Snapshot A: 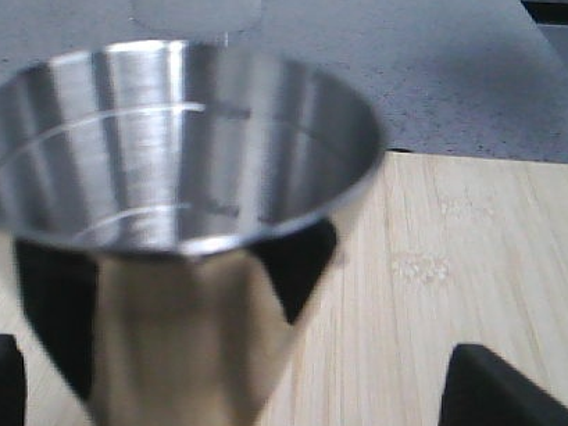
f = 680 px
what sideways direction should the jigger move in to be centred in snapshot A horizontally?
right
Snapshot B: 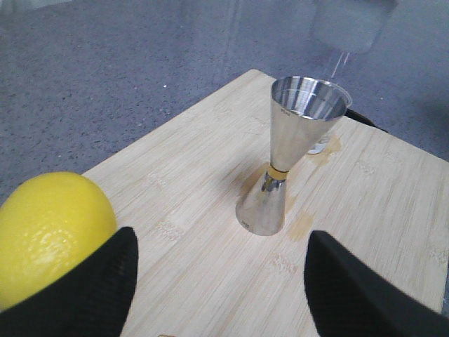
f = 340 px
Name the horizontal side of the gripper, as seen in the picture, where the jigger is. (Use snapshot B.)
right
